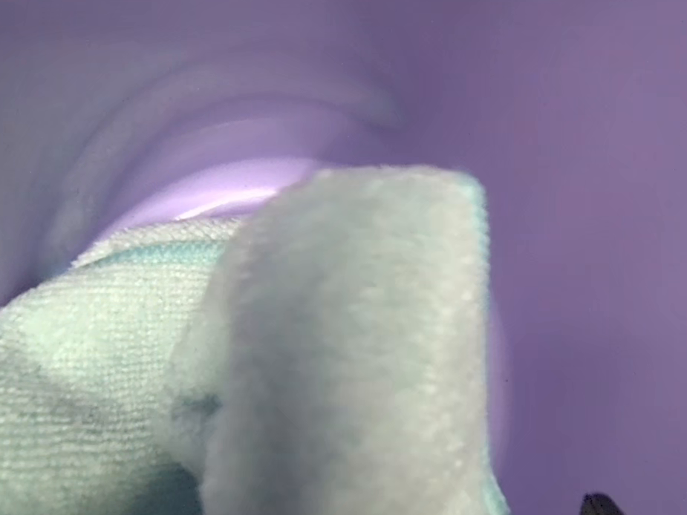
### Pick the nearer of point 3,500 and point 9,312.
point 3,500

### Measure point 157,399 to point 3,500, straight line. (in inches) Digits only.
1.2

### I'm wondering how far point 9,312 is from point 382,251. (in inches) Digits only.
3.7

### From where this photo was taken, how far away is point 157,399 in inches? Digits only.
4.6

